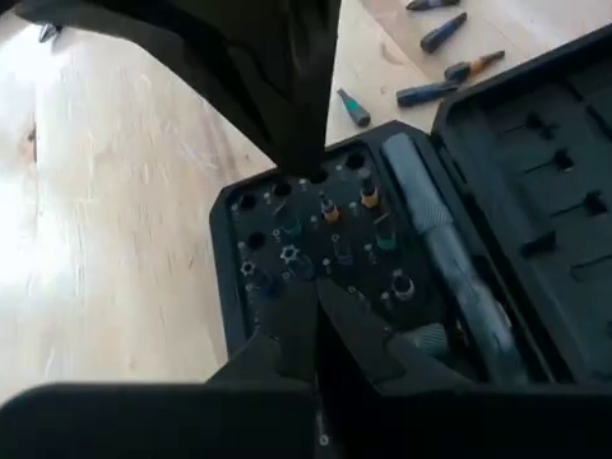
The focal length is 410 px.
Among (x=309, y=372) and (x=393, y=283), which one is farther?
(x=393, y=283)

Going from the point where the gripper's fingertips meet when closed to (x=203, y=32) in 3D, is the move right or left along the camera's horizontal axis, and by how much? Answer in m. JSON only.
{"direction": "left", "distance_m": 0.030}

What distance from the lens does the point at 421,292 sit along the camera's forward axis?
4.98 inches

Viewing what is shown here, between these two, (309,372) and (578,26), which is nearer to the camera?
(309,372)

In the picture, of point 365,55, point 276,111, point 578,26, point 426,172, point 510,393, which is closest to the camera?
point 510,393

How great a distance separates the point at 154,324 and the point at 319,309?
0.399 ft

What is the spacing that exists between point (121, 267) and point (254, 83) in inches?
5.41

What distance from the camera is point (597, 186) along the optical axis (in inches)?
5.24

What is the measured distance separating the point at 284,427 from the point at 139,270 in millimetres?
183

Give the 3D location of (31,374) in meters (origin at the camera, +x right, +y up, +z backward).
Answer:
(-0.134, -0.070, -0.192)

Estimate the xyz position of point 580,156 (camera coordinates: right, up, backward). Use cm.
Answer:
(8.9, 2.4, -13.9)

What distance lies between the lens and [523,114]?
153 millimetres

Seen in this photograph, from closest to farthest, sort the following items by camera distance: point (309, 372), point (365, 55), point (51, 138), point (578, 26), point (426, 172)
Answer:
point (309, 372)
point (426, 172)
point (578, 26)
point (365, 55)
point (51, 138)

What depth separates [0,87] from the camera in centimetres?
36.6

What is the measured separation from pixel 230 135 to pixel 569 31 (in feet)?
0.53

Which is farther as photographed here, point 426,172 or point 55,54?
point 55,54

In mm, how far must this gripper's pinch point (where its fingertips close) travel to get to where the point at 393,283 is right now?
32

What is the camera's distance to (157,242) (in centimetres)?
20.5

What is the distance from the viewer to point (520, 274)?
12.3cm

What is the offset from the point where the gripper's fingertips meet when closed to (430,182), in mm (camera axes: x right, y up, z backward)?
(37, 34, -29)

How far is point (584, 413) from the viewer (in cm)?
3.7

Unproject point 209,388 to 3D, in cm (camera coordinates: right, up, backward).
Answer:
(-0.8, -1.4, -3.5)

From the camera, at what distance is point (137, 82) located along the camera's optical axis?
284 mm

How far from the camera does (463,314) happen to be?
0.388 ft

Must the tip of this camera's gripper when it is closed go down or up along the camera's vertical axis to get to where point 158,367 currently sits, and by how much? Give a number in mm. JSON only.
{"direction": "down", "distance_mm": 39}

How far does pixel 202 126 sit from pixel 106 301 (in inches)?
4.28

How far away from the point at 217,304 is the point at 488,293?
0.11 meters
